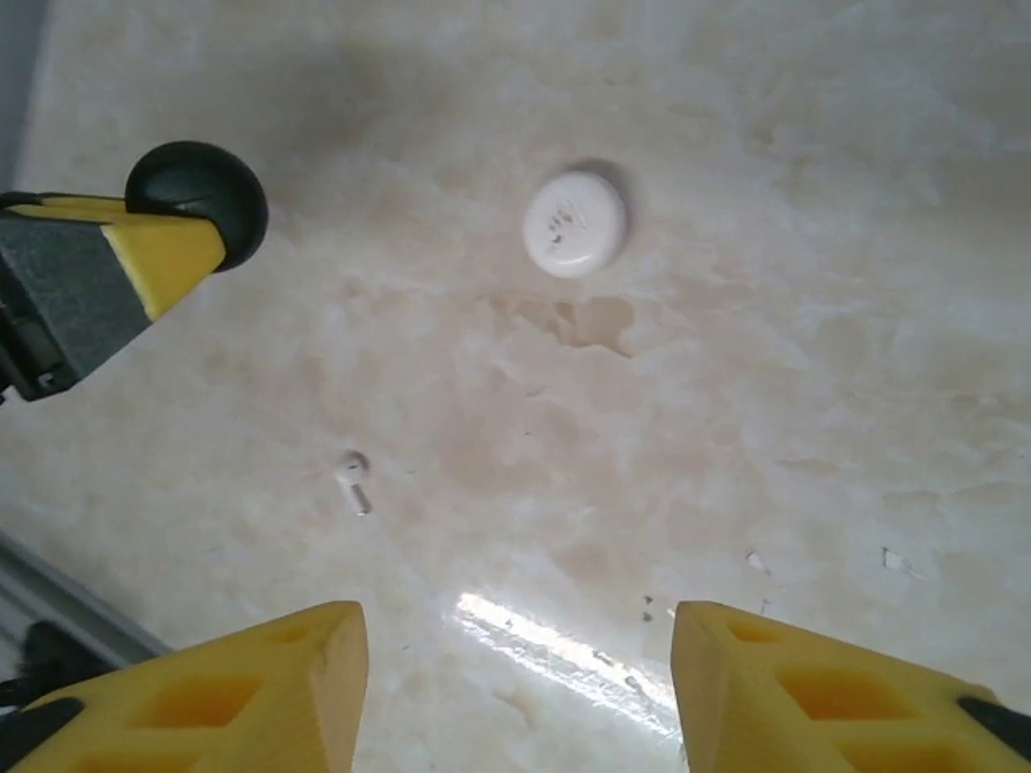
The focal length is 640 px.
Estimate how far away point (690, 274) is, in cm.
28.6
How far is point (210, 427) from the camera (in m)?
0.410
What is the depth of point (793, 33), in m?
0.271
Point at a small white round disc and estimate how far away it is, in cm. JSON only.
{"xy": [574, 226], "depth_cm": 28.7}
